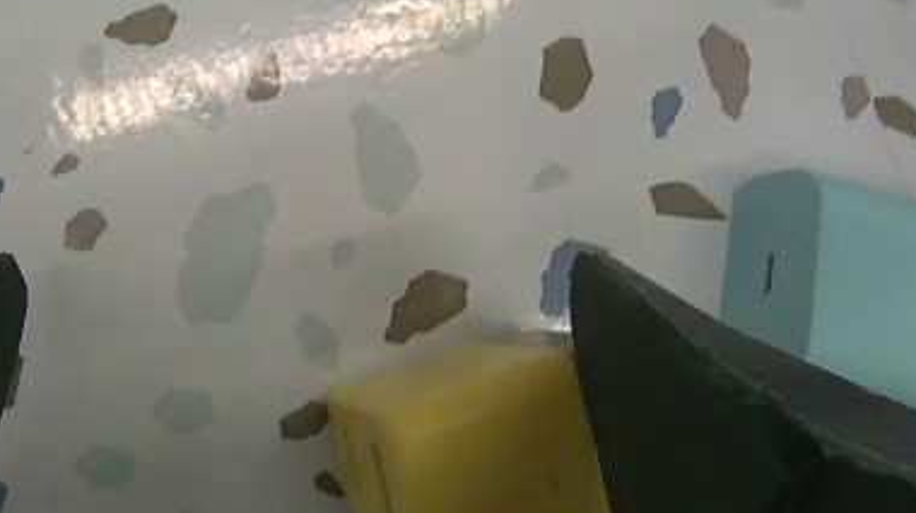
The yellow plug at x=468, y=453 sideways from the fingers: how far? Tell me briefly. My estimate is 2.6 cm to the right.
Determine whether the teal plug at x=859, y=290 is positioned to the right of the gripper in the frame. yes
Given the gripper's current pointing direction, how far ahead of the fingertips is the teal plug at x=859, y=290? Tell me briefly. The teal plug at x=859, y=290 is 1.2 cm ahead.
